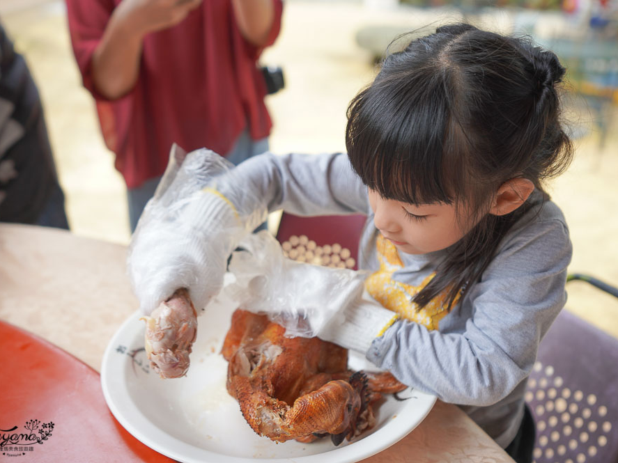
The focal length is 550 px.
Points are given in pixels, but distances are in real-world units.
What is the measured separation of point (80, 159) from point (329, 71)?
279cm

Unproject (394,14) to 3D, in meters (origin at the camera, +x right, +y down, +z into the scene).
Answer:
(1.13, -2.87, 7.23)

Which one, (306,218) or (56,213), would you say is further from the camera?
(56,213)

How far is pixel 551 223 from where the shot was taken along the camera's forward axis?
0.83 m

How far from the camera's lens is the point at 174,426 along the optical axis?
0.82 metres

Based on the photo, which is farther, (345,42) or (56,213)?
(345,42)

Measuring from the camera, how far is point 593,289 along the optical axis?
277 cm

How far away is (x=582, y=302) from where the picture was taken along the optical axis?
8.70 feet

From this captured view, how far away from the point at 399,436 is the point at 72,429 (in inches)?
18.4

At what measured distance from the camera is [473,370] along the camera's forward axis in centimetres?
77

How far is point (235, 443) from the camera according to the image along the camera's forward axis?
0.81 m

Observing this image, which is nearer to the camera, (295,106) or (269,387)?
(269,387)

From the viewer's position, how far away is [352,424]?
792 millimetres

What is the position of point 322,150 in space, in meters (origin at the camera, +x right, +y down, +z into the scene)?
(0.10, -0.58, 3.91)

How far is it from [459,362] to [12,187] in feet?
4.69

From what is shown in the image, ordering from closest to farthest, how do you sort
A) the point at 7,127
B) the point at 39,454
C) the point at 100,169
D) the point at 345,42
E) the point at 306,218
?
1. the point at 39,454
2. the point at 306,218
3. the point at 7,127
4. the point at 100,169
5. the point at 345,42

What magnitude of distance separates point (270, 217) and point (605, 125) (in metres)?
2.55

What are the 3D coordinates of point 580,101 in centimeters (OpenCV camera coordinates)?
(46, -22, 92)

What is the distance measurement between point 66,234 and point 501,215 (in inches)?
39.5

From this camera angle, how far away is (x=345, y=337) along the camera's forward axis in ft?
2.76

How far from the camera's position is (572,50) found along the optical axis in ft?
13.2

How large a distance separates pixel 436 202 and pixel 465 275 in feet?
0.63

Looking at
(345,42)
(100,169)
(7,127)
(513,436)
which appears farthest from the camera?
(345,42)
